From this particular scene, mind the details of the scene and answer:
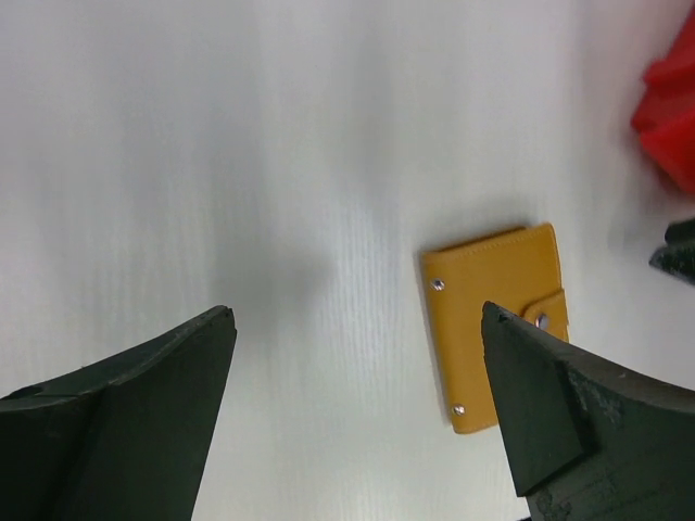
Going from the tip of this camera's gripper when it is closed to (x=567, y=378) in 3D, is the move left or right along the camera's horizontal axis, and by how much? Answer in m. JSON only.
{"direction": "right", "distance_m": 0.043}

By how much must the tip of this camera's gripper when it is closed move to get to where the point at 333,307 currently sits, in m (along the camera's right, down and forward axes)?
(-0.010, 0.004, 0.062)

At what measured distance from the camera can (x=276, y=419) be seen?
20.6cm

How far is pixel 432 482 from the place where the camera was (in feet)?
0.80

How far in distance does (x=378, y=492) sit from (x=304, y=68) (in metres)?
0.22

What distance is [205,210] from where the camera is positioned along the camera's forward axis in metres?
0.18

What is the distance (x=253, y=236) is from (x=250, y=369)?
6.3 cm

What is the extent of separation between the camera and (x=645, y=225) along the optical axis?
0.937 feet

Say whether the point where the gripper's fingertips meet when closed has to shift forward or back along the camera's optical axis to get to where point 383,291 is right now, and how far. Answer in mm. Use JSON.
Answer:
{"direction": "forward", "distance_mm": 71}

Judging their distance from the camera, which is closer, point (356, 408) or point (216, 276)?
point (216, 276)

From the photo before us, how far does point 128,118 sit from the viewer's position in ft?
0.56

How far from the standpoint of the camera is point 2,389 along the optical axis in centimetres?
16.5

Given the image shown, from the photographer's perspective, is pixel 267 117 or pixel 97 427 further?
pixel 267 117

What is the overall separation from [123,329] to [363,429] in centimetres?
12.7

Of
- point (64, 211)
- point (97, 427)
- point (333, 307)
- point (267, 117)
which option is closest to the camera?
point (97, 427)

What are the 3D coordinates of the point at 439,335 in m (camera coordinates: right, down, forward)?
(0.046, 0.040, 0.226)

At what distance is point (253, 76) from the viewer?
186mm

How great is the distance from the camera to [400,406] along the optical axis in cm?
23.1

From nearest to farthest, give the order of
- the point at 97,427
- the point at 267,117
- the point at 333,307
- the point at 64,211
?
the point at 97,427 → the point at 64,211 → the point at 267,117 → the point at 333,307

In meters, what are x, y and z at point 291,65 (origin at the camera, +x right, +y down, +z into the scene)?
(-0.028, -0.089, 0.192)

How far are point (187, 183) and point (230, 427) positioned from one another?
11.3 cm

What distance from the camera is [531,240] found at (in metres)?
0.23

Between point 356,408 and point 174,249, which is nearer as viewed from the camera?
point 174,249

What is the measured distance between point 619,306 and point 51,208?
326 mm

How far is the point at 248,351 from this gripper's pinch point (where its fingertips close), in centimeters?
7.3

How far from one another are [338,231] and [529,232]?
106mm

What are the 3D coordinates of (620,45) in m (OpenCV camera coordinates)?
(0.167, -0.135, 0.261)
